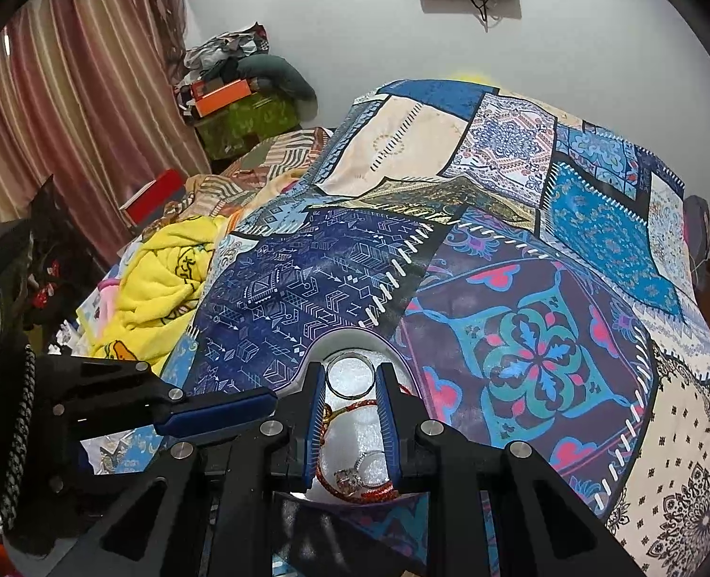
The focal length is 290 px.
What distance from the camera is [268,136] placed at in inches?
55.18

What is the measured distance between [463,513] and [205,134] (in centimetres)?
184.1

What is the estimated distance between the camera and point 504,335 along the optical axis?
163mm

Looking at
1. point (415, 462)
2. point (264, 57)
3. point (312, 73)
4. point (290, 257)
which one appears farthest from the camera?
point (312, 73)

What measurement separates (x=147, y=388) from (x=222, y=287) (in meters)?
0.180

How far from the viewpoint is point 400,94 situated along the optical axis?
510mm

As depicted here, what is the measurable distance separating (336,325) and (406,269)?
63mm

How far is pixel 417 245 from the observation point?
0.699ft

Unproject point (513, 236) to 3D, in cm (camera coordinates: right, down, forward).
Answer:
(13.4, -4.5, 21.9)

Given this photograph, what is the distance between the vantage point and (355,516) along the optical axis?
12.3 cm

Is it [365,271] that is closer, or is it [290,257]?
[365,271]

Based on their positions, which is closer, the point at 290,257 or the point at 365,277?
the point at 365,277

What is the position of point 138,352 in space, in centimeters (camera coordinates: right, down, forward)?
(-32.6, 9.4, 34.5)

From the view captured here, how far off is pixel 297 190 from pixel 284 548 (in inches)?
16.85

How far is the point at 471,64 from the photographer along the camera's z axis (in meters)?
0.904

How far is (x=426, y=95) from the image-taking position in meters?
0.502

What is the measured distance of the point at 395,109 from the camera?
1.609 feet

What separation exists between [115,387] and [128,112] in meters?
1.884

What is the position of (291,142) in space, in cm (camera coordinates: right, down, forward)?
(-22.1, -52.1, 93.6)

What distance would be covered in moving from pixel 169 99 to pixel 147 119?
0.592 feet

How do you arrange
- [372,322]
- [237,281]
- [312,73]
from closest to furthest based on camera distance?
[372,322], [237,281], [312,73]

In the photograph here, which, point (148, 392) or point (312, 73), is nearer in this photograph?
point (148, 392)

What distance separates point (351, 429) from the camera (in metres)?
0.136
